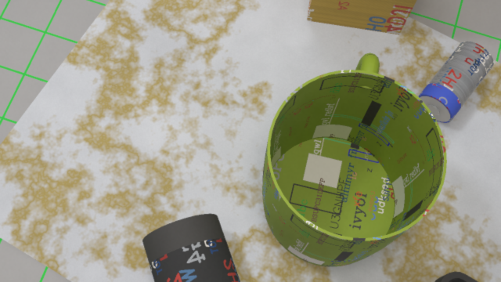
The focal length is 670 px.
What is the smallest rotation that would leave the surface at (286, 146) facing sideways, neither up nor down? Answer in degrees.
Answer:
approximately 5 deg
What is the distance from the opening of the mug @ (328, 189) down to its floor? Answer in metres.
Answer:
approximately 0.09m
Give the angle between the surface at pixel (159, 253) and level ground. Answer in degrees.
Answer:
approximately 42 deg
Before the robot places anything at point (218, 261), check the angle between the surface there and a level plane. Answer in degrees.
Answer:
approximately 38 deg
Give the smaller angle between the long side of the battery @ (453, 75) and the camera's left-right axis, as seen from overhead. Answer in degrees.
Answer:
approximately 51 deg
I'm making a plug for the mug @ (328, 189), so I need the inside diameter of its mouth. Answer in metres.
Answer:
approximately 0.09m
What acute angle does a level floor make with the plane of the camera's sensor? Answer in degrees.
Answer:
approximately 20 deg
